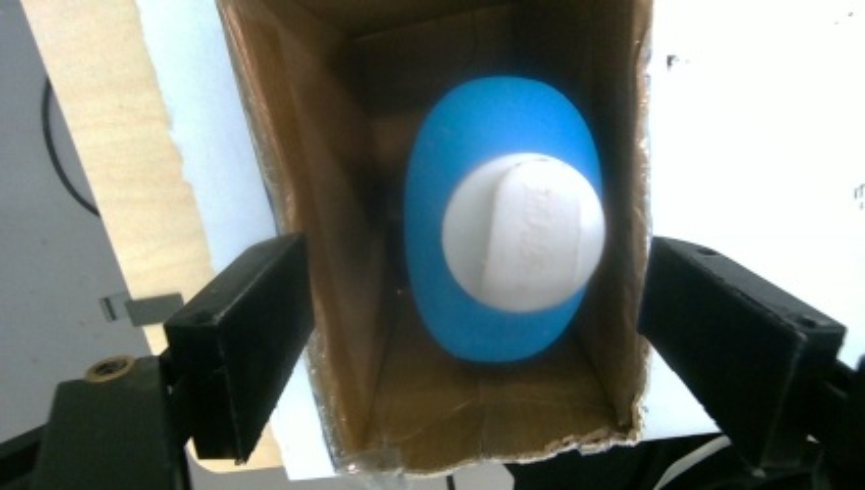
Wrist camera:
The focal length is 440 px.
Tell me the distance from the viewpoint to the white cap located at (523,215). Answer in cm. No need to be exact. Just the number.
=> 8
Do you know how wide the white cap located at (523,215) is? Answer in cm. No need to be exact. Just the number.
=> 3
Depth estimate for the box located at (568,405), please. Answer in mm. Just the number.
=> 150
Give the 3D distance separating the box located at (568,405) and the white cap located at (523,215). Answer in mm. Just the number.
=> 96
